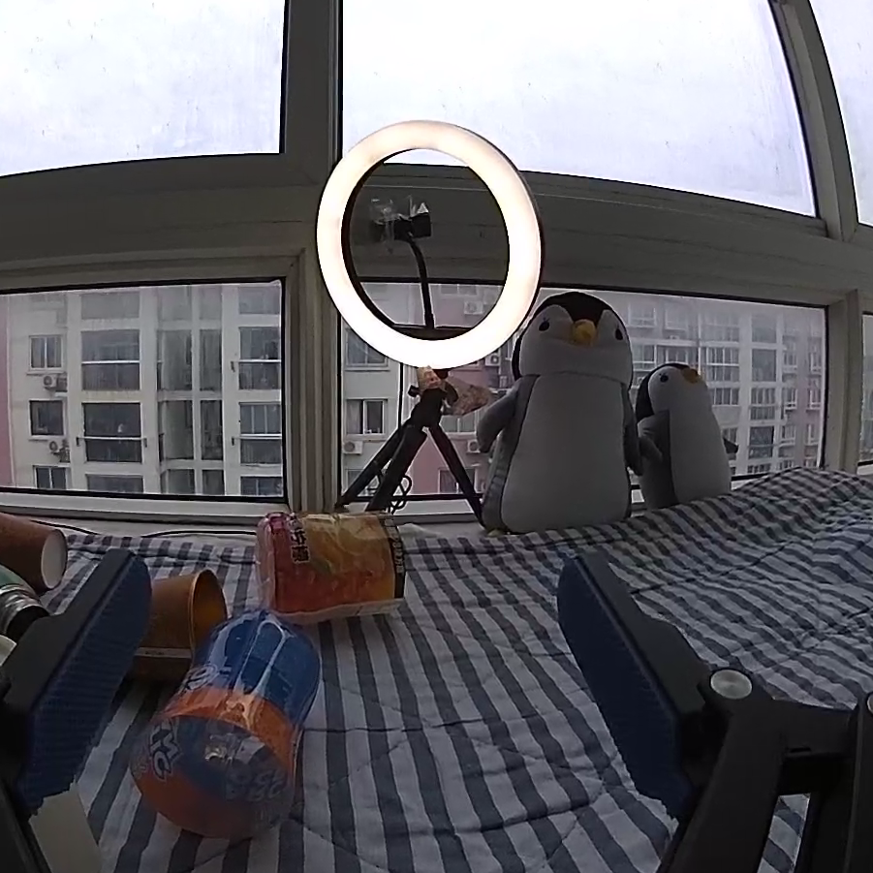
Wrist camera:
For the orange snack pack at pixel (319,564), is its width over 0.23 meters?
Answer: No
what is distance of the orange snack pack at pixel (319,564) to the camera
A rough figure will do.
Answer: It's about 40 centimeters away.
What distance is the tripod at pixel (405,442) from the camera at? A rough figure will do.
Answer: Roughly 64 centimeters from the viewpoint.
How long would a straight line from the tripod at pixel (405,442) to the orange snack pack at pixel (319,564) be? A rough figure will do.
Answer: About 26 centimeters.
